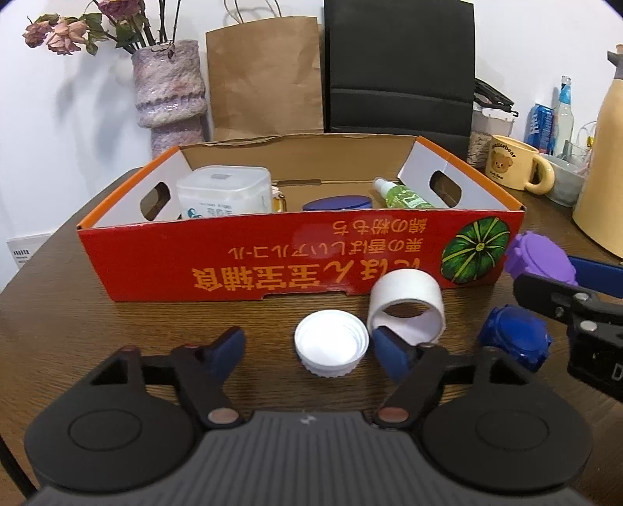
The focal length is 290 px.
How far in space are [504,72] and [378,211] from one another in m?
0.637

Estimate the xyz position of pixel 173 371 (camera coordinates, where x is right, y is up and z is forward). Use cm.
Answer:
(-4.5, -3.7, 8.3)

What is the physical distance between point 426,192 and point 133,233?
30.1cm

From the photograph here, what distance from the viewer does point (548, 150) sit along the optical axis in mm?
488

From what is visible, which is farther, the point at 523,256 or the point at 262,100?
the point at 262,100

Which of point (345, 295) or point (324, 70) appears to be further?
point (324, 70)

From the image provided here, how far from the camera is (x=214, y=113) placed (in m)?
0.482

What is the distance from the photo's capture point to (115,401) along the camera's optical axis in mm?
55

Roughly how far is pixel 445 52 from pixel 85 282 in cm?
59.6

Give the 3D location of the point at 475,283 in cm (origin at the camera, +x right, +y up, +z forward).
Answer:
(13.5, -1.9, 20.9)

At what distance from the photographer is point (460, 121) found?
422 mm

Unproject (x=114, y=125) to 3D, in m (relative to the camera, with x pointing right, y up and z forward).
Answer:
(-0.452, 0.311, 0.509)

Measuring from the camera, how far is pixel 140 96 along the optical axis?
0.379m

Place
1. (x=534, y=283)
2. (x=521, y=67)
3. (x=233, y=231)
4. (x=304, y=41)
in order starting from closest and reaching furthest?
(x=534, y=283) < (x=233, y=231) < (x=304, y=41) < (x=521, y=67)

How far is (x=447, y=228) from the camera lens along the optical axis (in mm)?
174

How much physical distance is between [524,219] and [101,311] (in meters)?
0.491

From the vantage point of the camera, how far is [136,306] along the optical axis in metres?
0.201

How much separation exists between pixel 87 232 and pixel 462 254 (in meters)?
0.268

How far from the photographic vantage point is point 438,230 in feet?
0.573

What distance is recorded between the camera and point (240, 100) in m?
0.455

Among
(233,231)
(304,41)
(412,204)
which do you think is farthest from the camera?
(304,41)

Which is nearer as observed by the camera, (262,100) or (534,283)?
(534,283)

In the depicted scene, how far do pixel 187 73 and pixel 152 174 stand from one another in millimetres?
253
